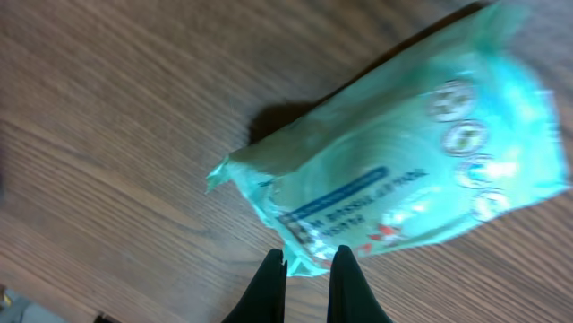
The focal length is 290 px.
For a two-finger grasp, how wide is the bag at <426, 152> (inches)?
About 2.8in
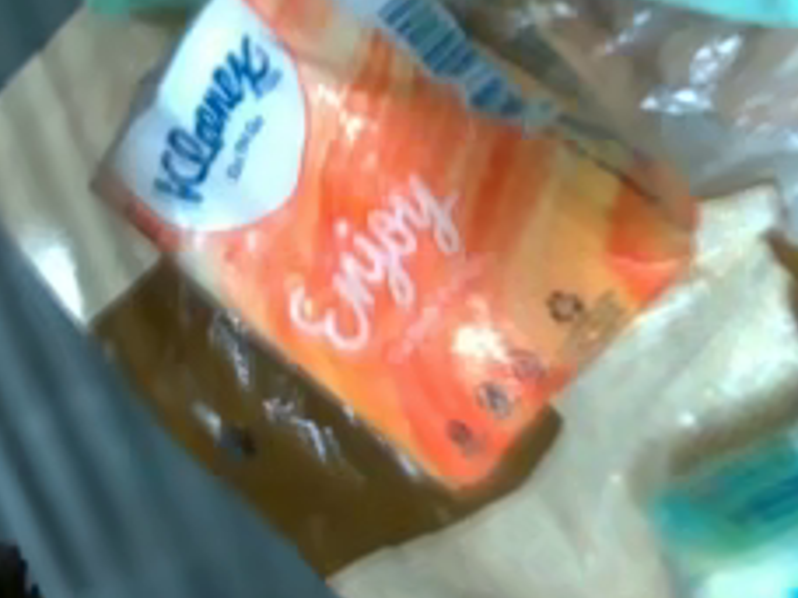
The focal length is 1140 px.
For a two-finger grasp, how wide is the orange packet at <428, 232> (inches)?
About 2.0in
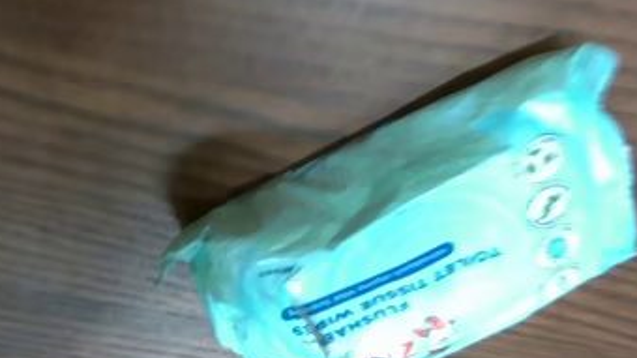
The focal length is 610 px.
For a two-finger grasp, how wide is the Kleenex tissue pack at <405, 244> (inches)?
About 2.6in
